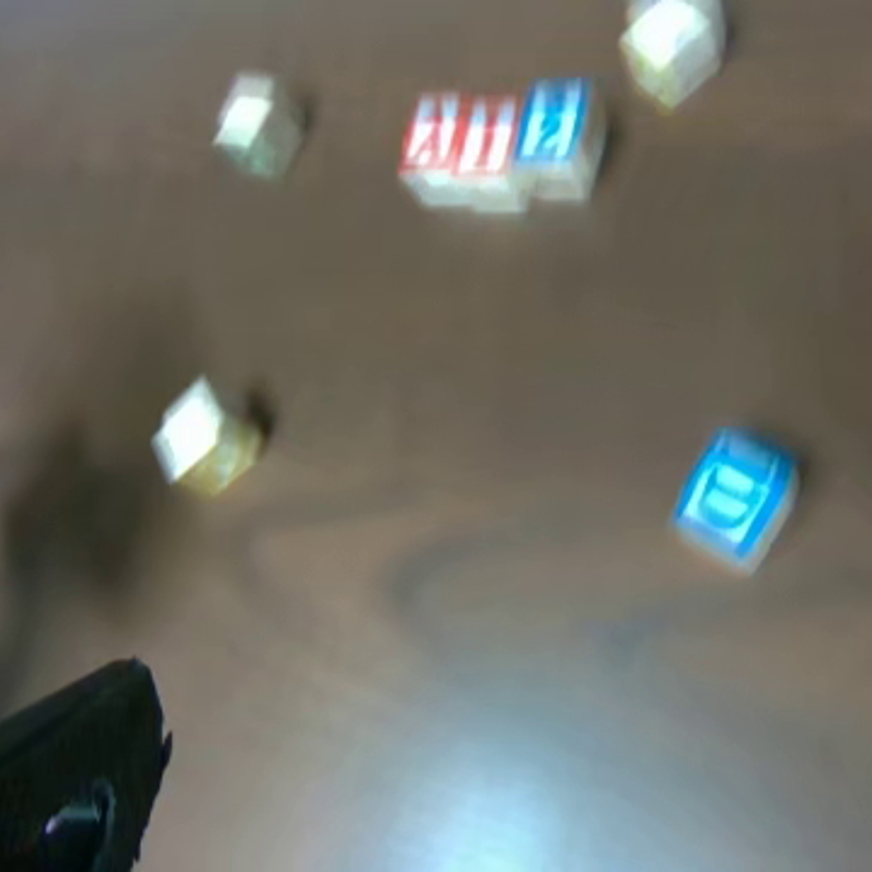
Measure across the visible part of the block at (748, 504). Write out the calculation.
Real size ≈ 3.3 cm
Edge pixels: (694, 474), (781, 522)
Apparent size = √((781 − 694)² + (522 − 474)²) = 99 px
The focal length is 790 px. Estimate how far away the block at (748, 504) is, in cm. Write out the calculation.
Depth = focal length × real size ÷ apparent size = 790 × 3.3 ÷ 99 = 26.3 cm
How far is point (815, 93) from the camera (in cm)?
33.9
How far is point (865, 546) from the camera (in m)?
0.275
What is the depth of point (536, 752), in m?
0.293
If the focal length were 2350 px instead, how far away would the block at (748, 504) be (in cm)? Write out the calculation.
Depth = focal length × real size ÷ apparent size = 2350 × 3.3 ÷ 99 = 78.3 cm
